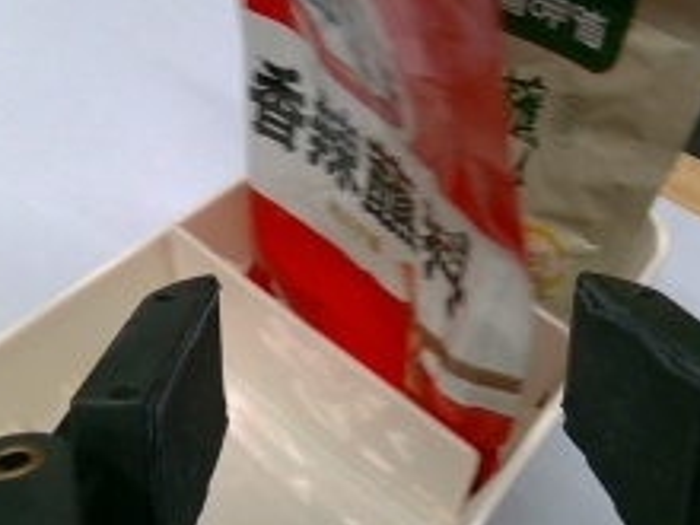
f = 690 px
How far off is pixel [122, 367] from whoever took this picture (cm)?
It's roughly 7.5 cm from the lens.
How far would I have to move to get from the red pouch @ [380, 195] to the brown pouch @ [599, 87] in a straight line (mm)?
69 mm
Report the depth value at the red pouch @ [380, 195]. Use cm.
The camera is 19.1 cm from the red pouch @ [380, 195].
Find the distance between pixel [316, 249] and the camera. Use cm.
Pixel [316, 249] sits about 23.0 cm away.
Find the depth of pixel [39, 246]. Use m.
Maybe 0.299 m.
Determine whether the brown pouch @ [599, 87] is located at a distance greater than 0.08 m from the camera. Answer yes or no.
yes
